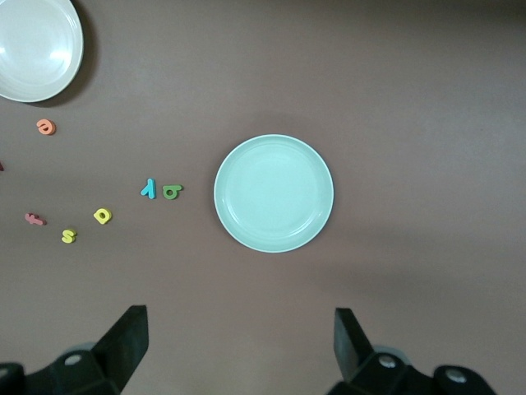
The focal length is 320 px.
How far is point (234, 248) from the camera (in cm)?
57.3
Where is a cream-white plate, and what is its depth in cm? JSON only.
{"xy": [41, 30], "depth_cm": 51.0}
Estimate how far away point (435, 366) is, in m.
0.596
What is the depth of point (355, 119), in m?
0.528
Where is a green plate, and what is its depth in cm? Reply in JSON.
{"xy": [273, 188], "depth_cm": 54.8}
